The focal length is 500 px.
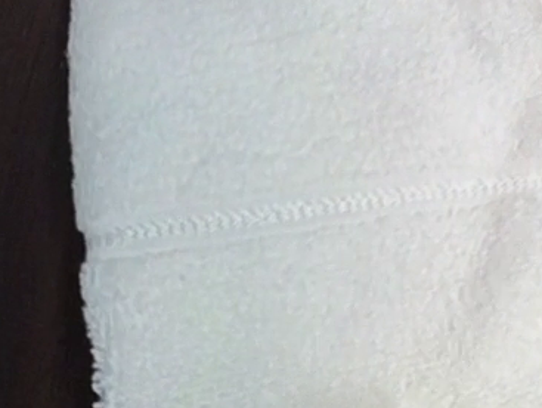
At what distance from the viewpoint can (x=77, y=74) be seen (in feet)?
0.394

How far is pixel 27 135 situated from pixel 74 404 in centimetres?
7.3

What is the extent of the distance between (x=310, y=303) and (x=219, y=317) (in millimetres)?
20

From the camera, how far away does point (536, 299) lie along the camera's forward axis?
0.355 feet

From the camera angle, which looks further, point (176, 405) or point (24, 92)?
point (24, 92)

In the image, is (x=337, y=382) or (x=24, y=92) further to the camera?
(x=24, y=92)

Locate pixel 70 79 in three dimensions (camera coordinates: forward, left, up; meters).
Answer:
(0.122, 0.052, 0.034)

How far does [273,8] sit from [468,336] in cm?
9.1

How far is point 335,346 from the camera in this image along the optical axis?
10.4 cm

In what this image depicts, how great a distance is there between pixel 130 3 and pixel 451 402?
125 mm

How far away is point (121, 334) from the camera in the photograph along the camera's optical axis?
10.5 centimetres

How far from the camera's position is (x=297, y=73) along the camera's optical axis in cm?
11.5

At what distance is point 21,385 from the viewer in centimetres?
11.2

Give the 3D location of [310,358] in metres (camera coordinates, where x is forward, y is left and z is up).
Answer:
(0.103, -0.009, -0.033)

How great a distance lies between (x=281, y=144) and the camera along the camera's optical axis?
113 mm

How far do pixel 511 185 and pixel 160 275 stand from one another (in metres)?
0.087

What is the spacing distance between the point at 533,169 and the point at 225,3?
0.087 metres

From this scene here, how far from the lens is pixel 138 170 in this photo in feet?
0.369

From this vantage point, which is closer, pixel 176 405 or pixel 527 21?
pixel 176 405

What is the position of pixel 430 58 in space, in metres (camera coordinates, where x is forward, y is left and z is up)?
(0.118, -0.040, 0.037)

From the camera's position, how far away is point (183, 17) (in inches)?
4.62
